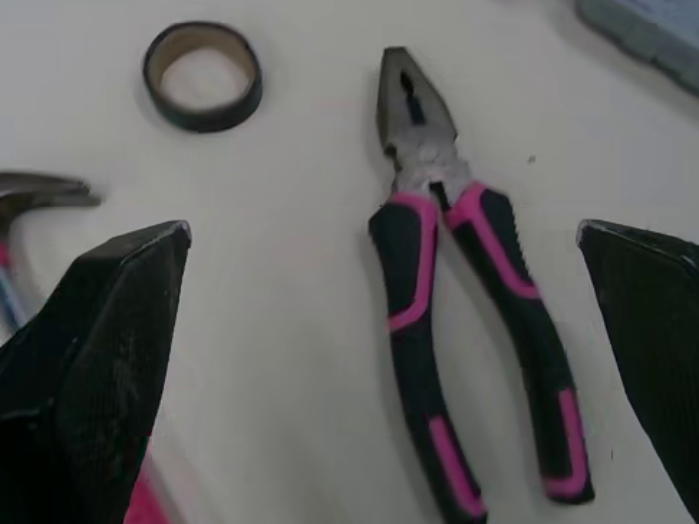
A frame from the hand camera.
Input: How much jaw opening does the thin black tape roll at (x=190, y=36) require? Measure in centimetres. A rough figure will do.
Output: ~4 centimetres
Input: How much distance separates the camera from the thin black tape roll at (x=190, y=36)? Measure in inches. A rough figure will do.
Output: ~9 inches
